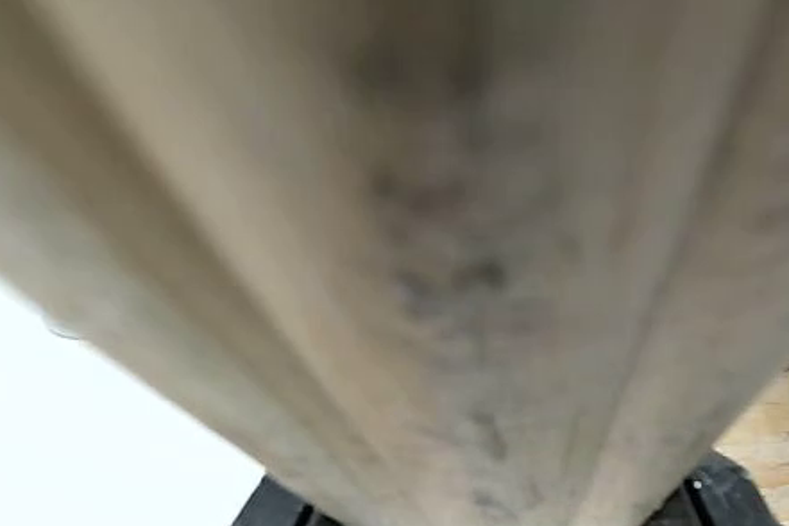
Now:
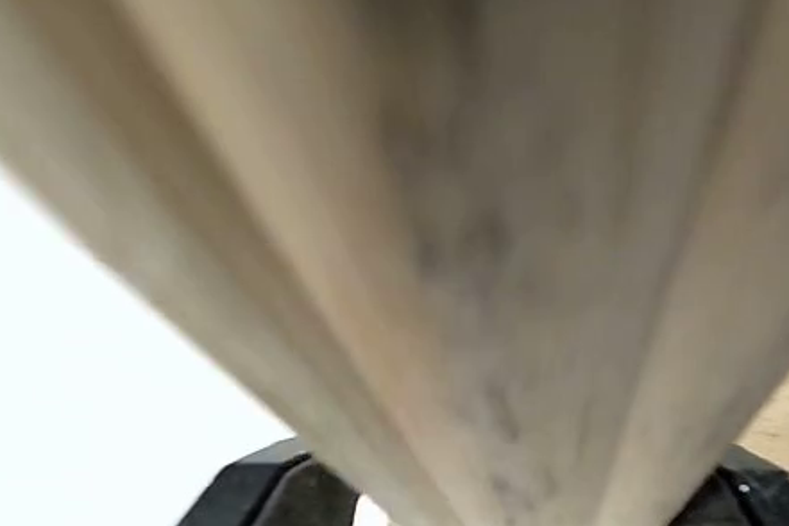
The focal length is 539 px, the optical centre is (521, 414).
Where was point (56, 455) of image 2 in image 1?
[13, 472]
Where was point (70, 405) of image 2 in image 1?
[21, 426]
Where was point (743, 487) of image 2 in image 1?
on the gripper
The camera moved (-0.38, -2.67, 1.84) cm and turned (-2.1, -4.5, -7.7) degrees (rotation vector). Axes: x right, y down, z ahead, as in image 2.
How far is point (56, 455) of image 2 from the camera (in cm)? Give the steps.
Match in image 1: (13, 472)
Lens distortion: small
Without the rotation = (13, 472) rotated by (2.1, 4.5, 7.7) degrees = (86, 388)
Disparity in y = 388 − 455 = -67 px
Pixels from centre = 388 − 414 = -26 px
Depth = (focal length × move down − pixels from centre × move ahead) ÷ disparity = (539 × (-2.67) − (-26) × 1.84) ÷ (-67) = (-1439.13 − (-47.84)) ÷ (-67) = -1391.29 ÷ (-67) = 20.8 cm
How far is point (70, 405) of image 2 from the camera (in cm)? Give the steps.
Match in image 1: (21, 426)
Lens distortion: small
Without the rotation = (21, 426) rotated by (2.1, 4.5, 7.7) degrees = (97, 346)
Disparity in y = 346 − 405 = -59 px
Pixels from centre = 346 − 414 = -68 px
Depth = (focal length × move down − pixels from centre × move ahead) ÷ disparity = (539 × (-2.67) − (-68) × 1.84) ÷ (-59) = (-1439.13 − (-125.12)) ÷ (-59) = -1314.01 ÷ (-59) = 22.3 cm
